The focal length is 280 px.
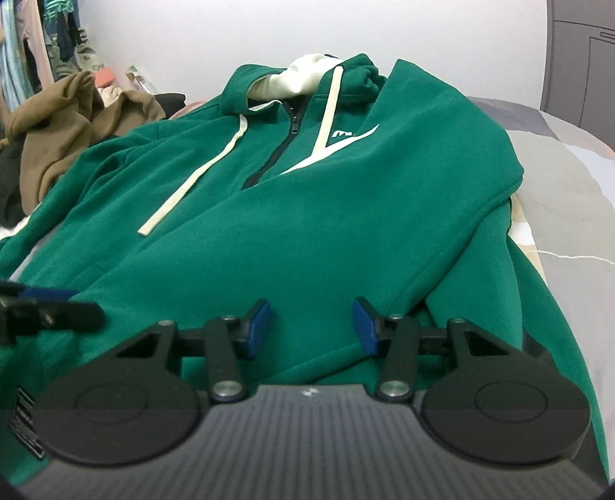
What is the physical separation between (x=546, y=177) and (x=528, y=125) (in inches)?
6.47

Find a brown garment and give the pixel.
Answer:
(69, 127)

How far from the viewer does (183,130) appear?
390mm

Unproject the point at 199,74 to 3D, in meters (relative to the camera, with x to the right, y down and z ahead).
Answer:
(-0.718, -1.044, 1.491)

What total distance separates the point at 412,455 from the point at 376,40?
1.623 meters

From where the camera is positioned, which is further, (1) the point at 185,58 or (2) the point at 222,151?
(1) the point at 185,58

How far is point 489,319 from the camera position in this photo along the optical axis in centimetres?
11.4

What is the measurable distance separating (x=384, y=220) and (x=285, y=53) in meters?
1.564

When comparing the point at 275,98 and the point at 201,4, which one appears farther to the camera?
the point at 201,4

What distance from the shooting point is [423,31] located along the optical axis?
1109 mm

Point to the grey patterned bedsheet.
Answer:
[569, 215]

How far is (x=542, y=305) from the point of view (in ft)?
0.436

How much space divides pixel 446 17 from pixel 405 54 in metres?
0.333

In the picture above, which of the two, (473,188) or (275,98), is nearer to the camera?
(473,188)

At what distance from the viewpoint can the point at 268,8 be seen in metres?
1.178

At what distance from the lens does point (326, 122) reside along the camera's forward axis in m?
0.344

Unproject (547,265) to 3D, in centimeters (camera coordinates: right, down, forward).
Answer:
(18.8, 2.1, 17.2)

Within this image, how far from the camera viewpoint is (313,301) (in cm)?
14.1

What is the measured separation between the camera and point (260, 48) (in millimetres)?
1347
